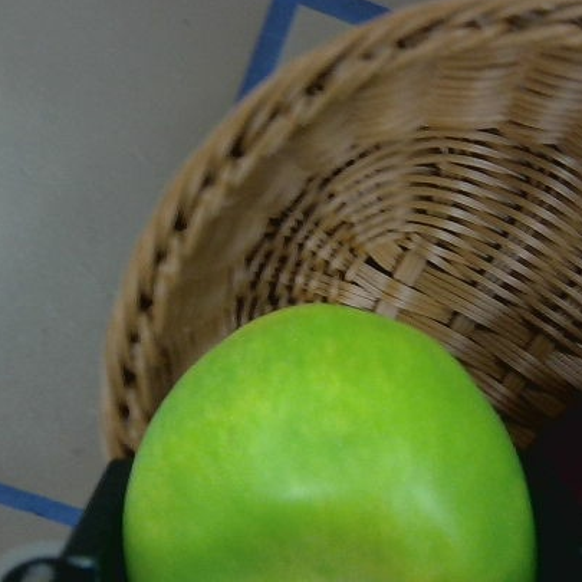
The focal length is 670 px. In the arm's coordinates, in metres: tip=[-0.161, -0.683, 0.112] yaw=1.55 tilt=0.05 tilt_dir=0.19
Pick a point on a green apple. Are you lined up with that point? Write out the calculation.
Green apple: at (328, 454)
Going straight down, the gripper lands at: (319, 477)
Error right in the picture ≈ 0.000 m
Error up in the picture ≈ 0.020 m
Picture right, in the arm's axes = (cos(yaw), sin(yaw)) = (cos(1.55), sin(1.55)) = (0.021, 1.000)
Picture up, in the arm's axes = (-sin(yaw), cos(yaw)) = (-1.000, 0.021)
Move = error right × picture right + error up × picture up = 0.000 × (0.021, 1.000) + 0.020 × (-1.000, 0.021) = (-0.020, 0.000) m
Target = tip + move = (-0.161, -0.683) + (-0.020, 0.000) = (-0.181, -0.683) m
Distance to move = √((-0.020)² + 0.000²) = 0.02000 m
Lined up (within 0.02 m)? 0.02000 ≥ 0.02, so no
